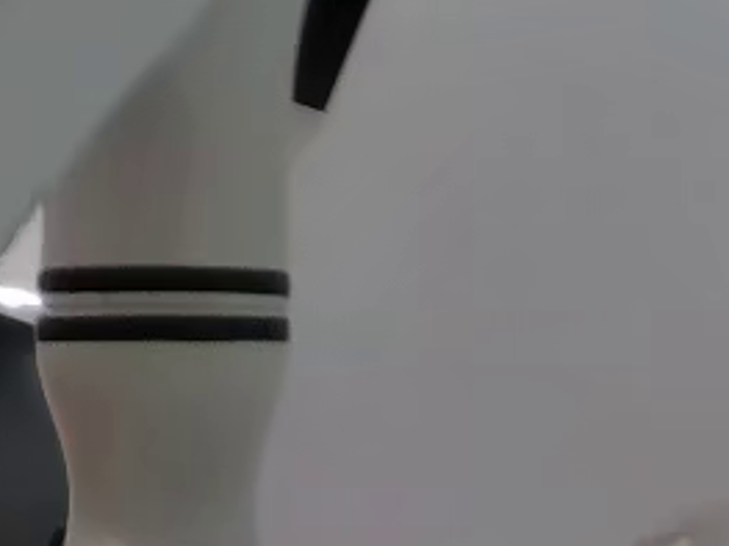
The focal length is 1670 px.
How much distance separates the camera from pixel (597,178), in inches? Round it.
Approx. 31 inches
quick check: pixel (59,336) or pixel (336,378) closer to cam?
Pixel (59,336)
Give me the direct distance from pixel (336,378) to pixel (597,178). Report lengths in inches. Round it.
Approx. 6 inches
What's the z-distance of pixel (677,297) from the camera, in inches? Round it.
Approx. 30 inches
